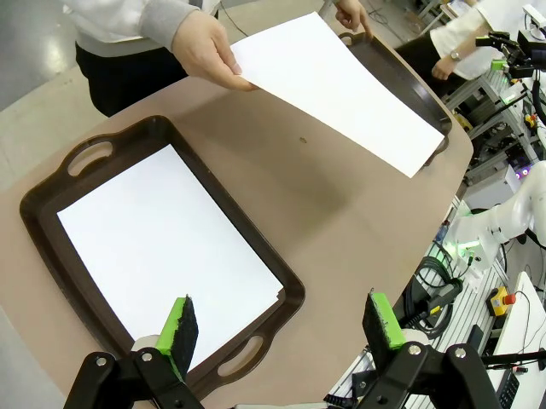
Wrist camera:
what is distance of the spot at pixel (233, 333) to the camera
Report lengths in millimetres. 431 millimetres
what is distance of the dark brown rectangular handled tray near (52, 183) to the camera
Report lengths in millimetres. 381 millimetres
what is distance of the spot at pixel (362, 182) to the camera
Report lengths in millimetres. 623 millimetres
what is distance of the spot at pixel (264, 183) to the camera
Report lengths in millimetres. 533 millimetres
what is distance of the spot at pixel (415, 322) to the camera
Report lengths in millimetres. 719 millimetres
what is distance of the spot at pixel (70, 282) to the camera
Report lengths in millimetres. 364 millimetres
